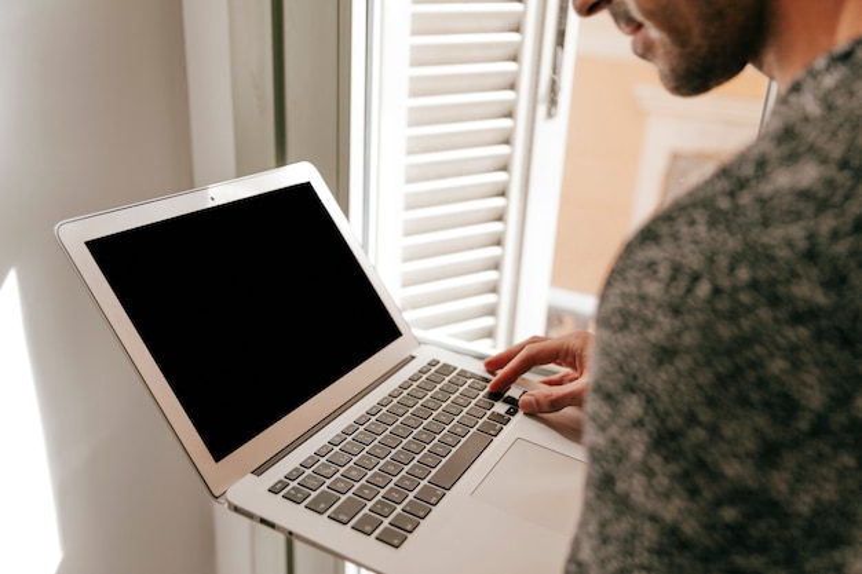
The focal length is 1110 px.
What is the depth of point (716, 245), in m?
0.54
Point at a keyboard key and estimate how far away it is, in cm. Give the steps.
Pixel: (460, 460)
Edge pixels: (437, 485), (485, 435)
Size in pixels = √((485 - 437)² + (485 - 435)²) = 69 px
Actual size ≈ 5.3 cm
Distance from the camera = focal length · actual size / size in pixels = 1110 · 5.3 / 69 = 85.3 cm
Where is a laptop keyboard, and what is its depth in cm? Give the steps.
Pixel: (401, 453)
Edge pixels: (310, 511), (514, 398)
Size in pixels = √((514 - 310)² + (511 - 398)²) = 233 px
Actual size ≈ 18.1 cm
Distance from the camera = focal length · actual size / size in pixels = 1110 · 18.1 / 233 = 86.2 cm
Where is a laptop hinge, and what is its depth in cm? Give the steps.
Pixel: (329, 419)
Edge pixels: (254, 474), (413, 355)
Size in pixels = √((413 - 254)² + (474 - 355)²) = 199 px
Actual size ≈ 15.1 cm
Distance from the camera = focal length · actual size / size in pixels = 1110 · 15.1 / 199 = 84.2 cm
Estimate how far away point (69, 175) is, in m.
0.91
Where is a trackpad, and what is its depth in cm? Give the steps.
Pixel: (536, 485)
Edge pixels: (488, 474), (581, 497)
Size in pixels = √((581 - 488)² + (497 - 474)²) = 96 px
Actual size ≈ 7.3 cm
Distance from the camera = focal length · actual size / size in pixels = 1110 · 7.3 / 96 = 84.4 cm
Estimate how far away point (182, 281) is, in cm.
83.2
